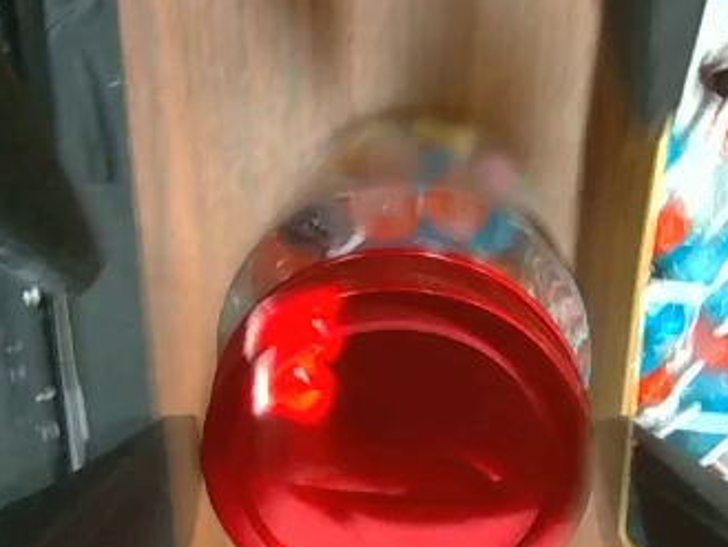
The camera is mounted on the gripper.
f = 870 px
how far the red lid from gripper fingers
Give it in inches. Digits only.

0.7

